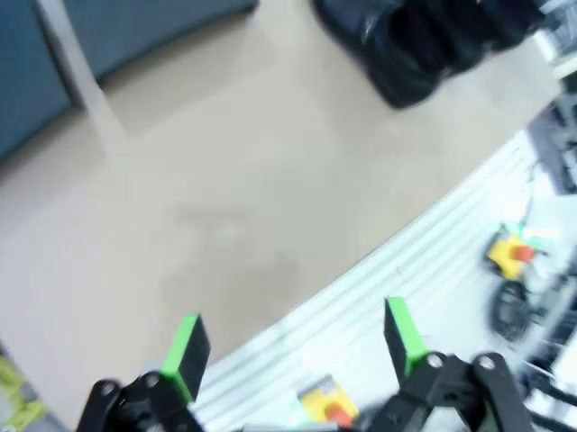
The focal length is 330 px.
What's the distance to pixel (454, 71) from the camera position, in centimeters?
42.7 cm
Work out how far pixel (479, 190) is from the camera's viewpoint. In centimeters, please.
63.4 cm
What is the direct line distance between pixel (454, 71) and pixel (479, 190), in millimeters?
308 mm
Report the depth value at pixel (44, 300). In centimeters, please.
33.1 cm
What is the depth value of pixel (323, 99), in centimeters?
41.2 cm
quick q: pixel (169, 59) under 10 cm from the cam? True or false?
false
